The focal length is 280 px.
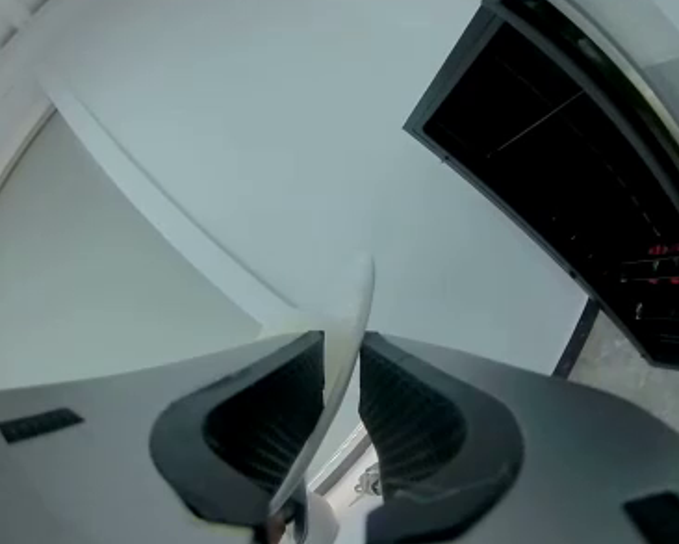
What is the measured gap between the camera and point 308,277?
2.545 ft

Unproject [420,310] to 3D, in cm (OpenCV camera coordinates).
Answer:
(22.7, 11.5, 79.4)

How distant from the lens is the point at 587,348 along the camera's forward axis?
2.756 ft

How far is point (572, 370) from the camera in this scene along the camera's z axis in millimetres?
840

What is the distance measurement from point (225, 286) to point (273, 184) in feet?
1.050

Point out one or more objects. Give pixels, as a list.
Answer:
- fridge (585,181)

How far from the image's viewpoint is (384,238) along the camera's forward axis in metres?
0.779

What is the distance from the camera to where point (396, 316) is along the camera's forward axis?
2.605 ft

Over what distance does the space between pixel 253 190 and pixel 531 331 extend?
0.964 m

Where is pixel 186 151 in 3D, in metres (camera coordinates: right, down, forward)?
(-0.479, -0.352, 0.746)

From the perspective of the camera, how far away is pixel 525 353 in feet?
2.674

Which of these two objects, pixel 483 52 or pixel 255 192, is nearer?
pixel 483 52

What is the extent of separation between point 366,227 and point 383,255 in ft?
0.299

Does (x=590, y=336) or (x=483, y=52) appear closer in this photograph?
(x=483, y=52)

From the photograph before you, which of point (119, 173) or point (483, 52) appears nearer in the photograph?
point (483, 52)

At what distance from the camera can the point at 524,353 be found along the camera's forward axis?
815 mm

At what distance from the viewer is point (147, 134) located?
73.9cm

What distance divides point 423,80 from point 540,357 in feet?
3.255
